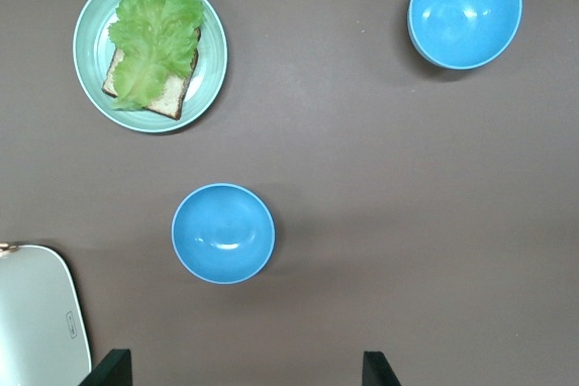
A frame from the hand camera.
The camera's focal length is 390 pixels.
- Seen through the front of a slide of this image, which side holds the toaster, right or left?
- Left
- For the toaster to come late in a sideways sweep across the picture, which side should the sweep start on, left or right?
- Right
